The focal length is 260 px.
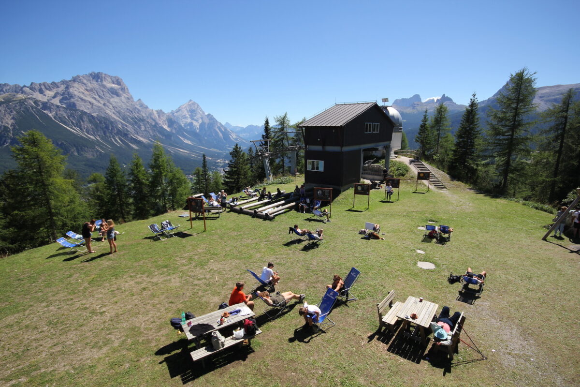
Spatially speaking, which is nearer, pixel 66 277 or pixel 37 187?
pixel 66 277

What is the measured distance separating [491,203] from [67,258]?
34.0m

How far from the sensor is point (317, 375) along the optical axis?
672cm

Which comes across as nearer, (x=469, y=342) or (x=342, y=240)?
(x=469, y=342)

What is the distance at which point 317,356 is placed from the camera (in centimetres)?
732

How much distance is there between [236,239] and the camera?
53.9 ft

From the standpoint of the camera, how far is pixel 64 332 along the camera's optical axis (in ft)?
27.5

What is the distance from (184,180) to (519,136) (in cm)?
5330

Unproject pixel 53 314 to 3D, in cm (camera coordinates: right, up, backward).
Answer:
(-853, -435, -927)

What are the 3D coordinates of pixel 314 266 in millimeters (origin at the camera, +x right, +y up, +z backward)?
(1198, -3570, -12617)

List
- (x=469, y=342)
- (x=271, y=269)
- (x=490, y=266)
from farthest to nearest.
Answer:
(x=490, y=266)
(x=271, y=269)
(x=469, y=342)

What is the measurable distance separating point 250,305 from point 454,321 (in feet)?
20.9

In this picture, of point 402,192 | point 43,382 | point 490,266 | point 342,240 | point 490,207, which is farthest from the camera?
point 402,192

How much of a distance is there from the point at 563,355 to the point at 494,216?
645 inches

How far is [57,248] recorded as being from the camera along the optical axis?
52.3 ft

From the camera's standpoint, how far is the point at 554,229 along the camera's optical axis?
1628cm

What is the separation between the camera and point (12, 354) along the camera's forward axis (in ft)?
24.5

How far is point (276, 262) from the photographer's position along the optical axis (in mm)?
13039

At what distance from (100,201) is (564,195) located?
71.9m

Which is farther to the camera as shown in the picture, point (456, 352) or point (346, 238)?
point (346, 238)

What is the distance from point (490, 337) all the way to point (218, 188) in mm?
77011

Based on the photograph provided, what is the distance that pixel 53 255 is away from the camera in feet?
48.7

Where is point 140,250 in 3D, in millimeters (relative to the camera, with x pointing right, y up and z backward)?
(-8601, -3293, -14781)
